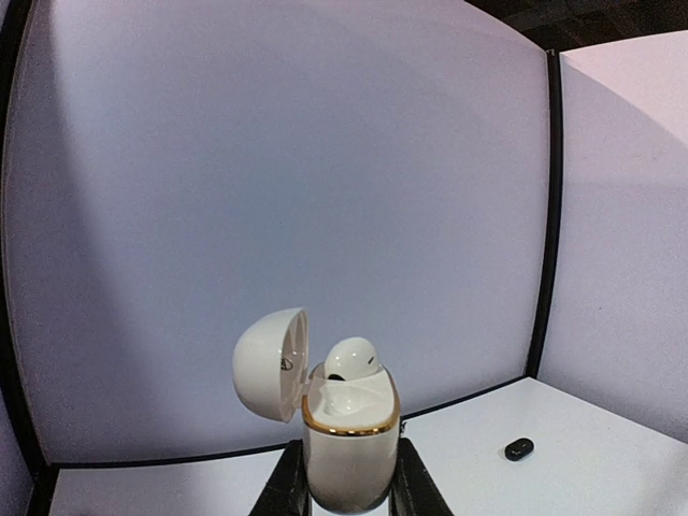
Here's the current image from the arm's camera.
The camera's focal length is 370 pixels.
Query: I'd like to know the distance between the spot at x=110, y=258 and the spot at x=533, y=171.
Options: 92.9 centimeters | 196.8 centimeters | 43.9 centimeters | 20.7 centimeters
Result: 92.9 centimeters
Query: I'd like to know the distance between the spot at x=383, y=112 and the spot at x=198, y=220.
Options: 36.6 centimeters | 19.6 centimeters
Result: 36.6 centimeters
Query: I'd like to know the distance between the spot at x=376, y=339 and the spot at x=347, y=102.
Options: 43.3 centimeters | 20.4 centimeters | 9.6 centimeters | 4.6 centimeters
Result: 43.3 centimeters
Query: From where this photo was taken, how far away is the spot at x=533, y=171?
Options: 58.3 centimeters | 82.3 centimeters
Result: 82.3 centimeters
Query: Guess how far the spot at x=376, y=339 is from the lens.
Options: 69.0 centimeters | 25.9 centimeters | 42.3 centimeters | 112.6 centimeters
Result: 69.0 centimeters
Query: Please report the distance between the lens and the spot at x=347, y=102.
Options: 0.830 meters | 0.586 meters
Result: 0.586 meters
